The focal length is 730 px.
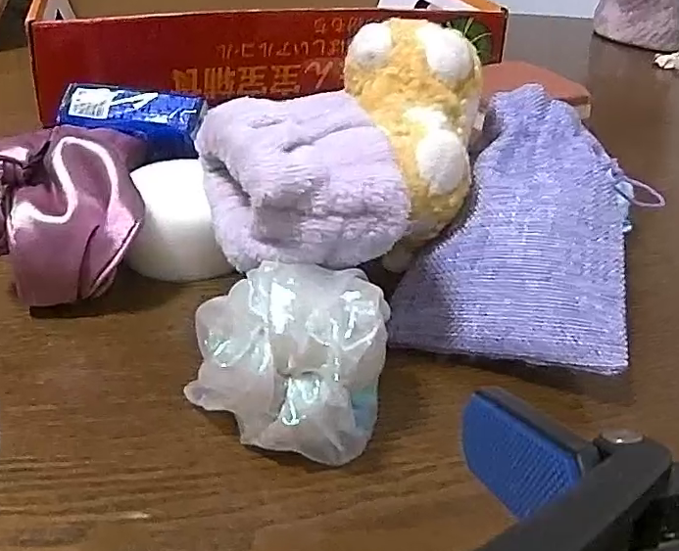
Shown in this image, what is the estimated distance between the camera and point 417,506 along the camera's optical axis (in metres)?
0.214

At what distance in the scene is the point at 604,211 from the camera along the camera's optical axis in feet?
0.915

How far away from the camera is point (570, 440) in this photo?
0.111 meters

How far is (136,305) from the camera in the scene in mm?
287

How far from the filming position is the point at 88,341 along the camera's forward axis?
26.5 centimetres

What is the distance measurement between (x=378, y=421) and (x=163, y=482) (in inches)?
2.94

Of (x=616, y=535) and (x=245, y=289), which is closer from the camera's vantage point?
(x=616, y=535)

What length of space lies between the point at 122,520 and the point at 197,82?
0.320 meters

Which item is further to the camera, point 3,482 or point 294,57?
point 294,57

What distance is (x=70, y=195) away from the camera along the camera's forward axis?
26.9 centimetres

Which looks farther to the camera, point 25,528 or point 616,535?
point 25,528

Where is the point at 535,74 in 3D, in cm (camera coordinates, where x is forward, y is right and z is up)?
(49.1, 14.1, 13.8)

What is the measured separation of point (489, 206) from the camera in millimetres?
285

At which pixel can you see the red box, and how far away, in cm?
(237, 41), 44.2 cm

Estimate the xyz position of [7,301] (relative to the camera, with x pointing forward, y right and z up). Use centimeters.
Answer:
(27.9, -13.5, -1.2)

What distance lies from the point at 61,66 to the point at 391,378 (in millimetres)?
294

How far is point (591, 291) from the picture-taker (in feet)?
0.854

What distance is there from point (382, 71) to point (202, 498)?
0.593 feet
